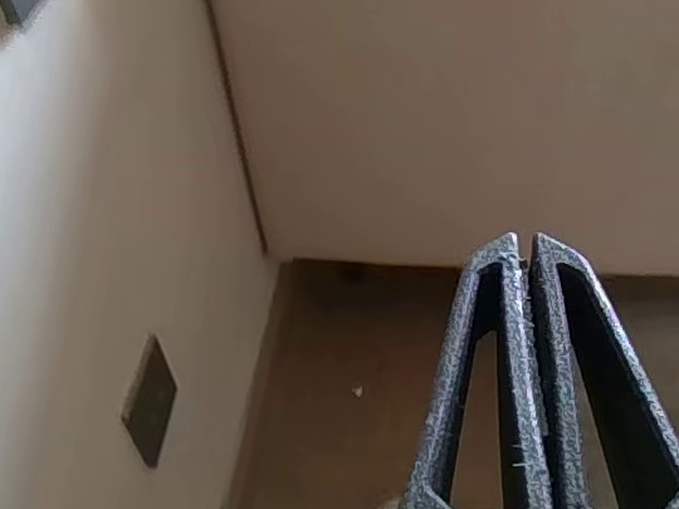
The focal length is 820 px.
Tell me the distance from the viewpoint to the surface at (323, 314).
By my estimate, the surface at (323, 314) is 1225mm from the camera.
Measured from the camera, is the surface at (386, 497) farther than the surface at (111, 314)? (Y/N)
Y
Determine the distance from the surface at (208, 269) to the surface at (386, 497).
In the real scene, the surface at (208, 269) and the surface at (386, 497) are separated by 376mm, point to point.
